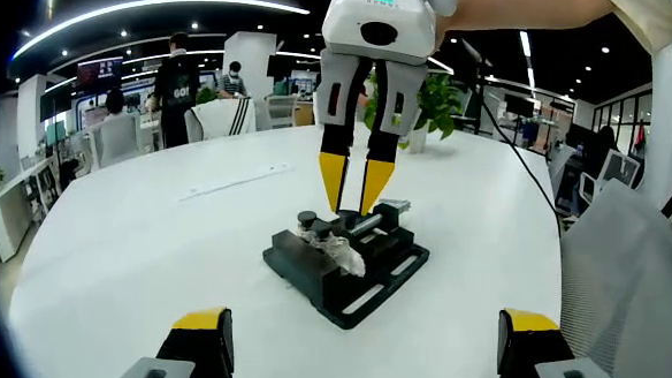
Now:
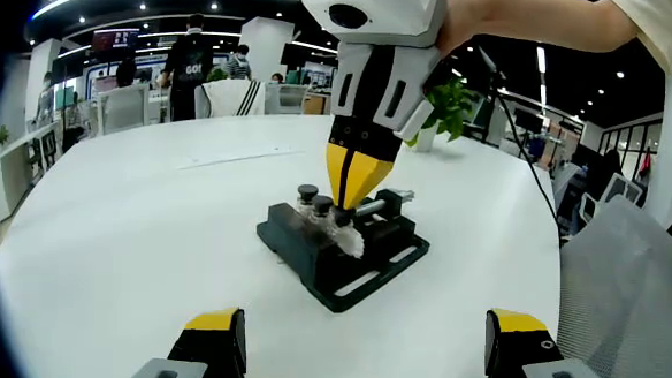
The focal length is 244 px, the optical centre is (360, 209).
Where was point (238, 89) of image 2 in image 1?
[228, 108]
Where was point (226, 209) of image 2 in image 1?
[230, 237]
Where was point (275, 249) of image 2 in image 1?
[283, 274]
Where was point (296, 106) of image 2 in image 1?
[287, 117]
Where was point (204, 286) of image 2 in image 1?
hidden
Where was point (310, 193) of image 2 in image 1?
[309, 219]
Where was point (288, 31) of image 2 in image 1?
[270, 42]
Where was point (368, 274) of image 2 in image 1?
[373, 289]
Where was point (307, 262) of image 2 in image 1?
[314, 284]
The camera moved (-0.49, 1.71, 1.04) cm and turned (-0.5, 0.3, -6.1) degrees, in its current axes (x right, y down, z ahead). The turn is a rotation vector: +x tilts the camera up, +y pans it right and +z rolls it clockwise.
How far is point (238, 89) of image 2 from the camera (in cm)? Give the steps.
In image 1: (228, 108)
Lens distortion: too large to triangulate
Depth: about 93.1 cm
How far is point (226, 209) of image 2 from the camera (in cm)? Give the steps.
In image 1: (230, 237)
Lens distortion: too large to triangulate
Depth: about 27.8 cm
